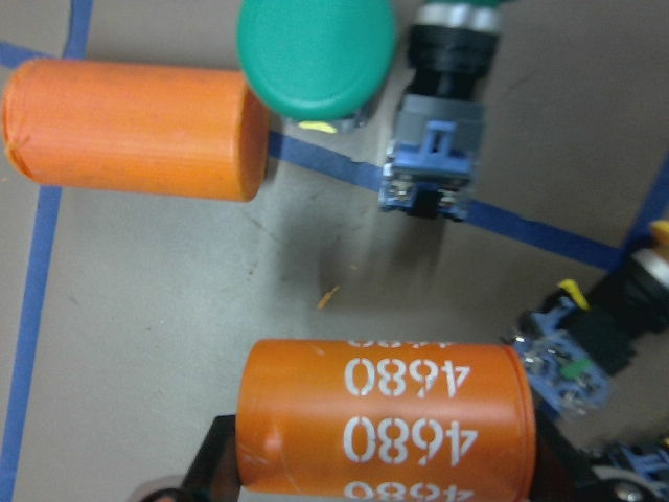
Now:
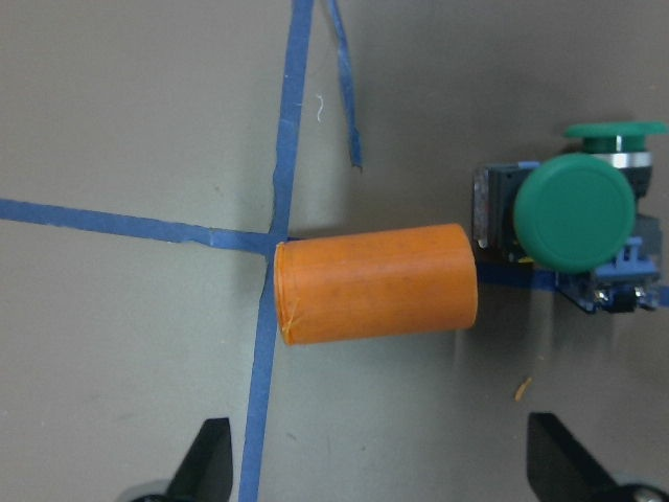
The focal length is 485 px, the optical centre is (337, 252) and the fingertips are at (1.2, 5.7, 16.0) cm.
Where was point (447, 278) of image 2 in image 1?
[203, 124]
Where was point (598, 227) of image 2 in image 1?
[330, 54]
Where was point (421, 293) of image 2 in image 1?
[170, 136]
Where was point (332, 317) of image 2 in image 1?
[65, 148]
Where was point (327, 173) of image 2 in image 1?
out of view
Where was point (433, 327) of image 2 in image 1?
[194, 190]
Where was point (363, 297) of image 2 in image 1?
[101, 129]
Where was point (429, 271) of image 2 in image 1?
[183, 111]
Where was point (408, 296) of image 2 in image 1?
[154, 137]
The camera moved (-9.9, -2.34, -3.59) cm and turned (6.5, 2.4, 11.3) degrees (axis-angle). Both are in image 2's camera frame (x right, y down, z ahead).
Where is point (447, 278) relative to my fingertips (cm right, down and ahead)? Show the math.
Match in image 1: (203, 124)
Lens distortion: small
Corrected for the turn = (203, 124) rotated by (-6.5, -2.4, -11.3) degrees = (167, 210)
Parallax in x = 167 − 447 = -280 px
Pixels from centre = 167 − 337 = -170 px
Depth = (focal length × move right − pixels from centre × move ahead) / parallax = (485 × (-9.9) − (-170) × (-3.59)) / (-280) = (-4801.5 − 610.3) / (-280) = -5411.8 / (-280) = 19.3 cm
Right of the camera = (x − centre x) × depth / focal length = (447 − 337) × 19.3 / 485 = 4.4 cm
Down from the camera = (y − centre y) × depth / focal length = (278 − 252) × 19.3 / 485 = 1.0 cm
Offset = (right, down, depth) − fingertips = (4.4, 1.0, 19.3) − (1.2, 5.7, 16.0) = (3.2, -4.7, 3.3) cm
Between the fingers? no
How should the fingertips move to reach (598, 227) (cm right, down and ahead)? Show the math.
Match in image 1: (330, 54)
Lens distortion: small
Corrected for the turn = (330, 54) rotated by (-6.5, -2.4, -11.3) degrees = (278, 122)
Parallax in x = 278 − 598 = -320 px
Pixels from centre = 278 − 337 = -59 px
Depth = (focal length × move right − pixels from centre × move ahead) / parallax = (485 × (-9.9) − (-59) × (-3.59)) / (-320) = (-4801.5 − 211.81) / (-320) = -5013.31 / (-320) = 15.7 cm
Right of the camera = (x − centre x) × depth / focal length = (598 − 337) × 15.7 / 485 = 8.4 cm
Down from the camera = (y − centre y) × depth / focal length = (227 − 252) × 15.7 / 485 = -0.8 cm
Offset = (right, down, depth) − fingertips = (8.4, -0.8, 15.7) − (1.2, 5.7, 16.0) = (7.2, -6.5, -0.3) cm
Between the fingers? no
